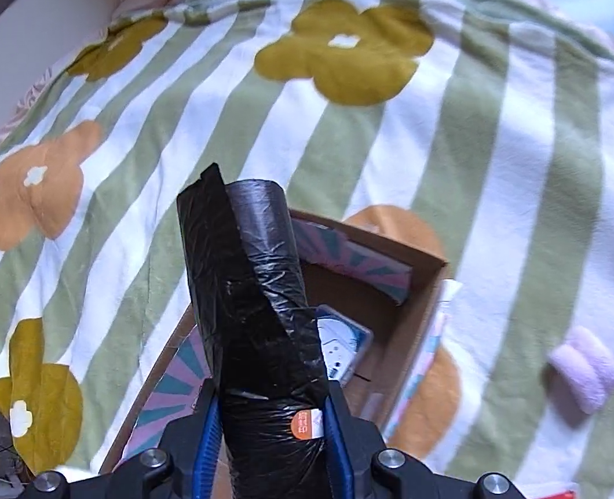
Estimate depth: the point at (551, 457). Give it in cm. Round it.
24 centimeters

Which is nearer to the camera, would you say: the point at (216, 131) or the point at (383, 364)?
the point at (383, 364)

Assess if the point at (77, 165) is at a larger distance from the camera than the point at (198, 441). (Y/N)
Y

